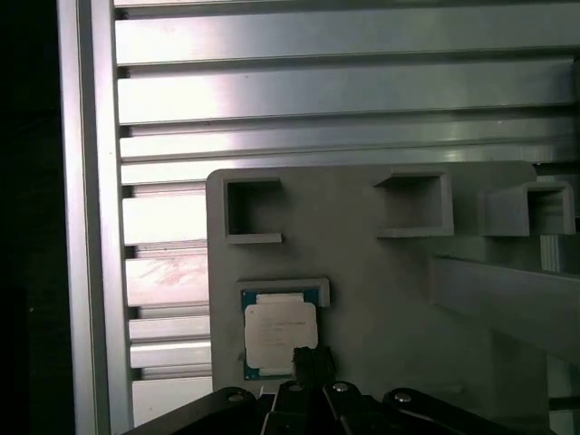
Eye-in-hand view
> Please give distance of the spot at pixel (130, 105) from the spot at pixel (214, 353). Answer in centimetres.
~17.1 cm
> How far away from the viewer does the cpu near (280, 331) sit (centimetres)?
~21.4 cm
> between the spot at pixel (371, 88) and the spot at pixel (439, 213) which is further from camera
the spot at pixel (371, 88)
> Checking: how far is the spot at pixel (130, 105) from my camera right now (centimetres)?
~23.7 cm
> Less than 10 cm from the camera: is that where the spot at pixel (325, 178) is? Yes or no?
no
